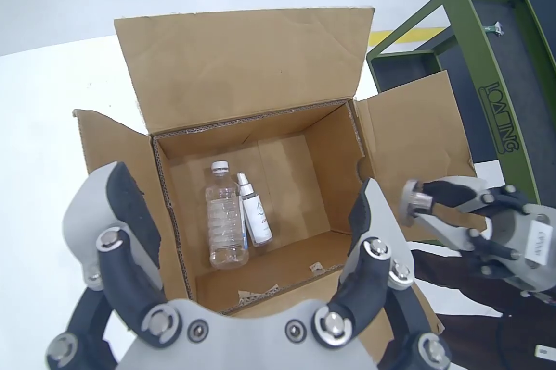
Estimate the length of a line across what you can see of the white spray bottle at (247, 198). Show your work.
True size ≈ 14.0 cm
Opposite edges: (239, 172), (263, 245)
Apparent size = √((263 - 239)² + (245 - 172)²) = 77 px
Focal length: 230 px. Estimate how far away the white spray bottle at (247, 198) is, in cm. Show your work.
Depth = focal length × true size / apparent size = 230 × 14.0 / 77 = 41.8 cm
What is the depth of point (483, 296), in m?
0.687
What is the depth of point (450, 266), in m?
0.846
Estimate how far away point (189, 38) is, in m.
0.236
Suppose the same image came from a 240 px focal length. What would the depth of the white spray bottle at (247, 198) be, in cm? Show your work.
Depth = focal length × true size / apparent size = 240 × 14.0 / 77 = 43.6 cm
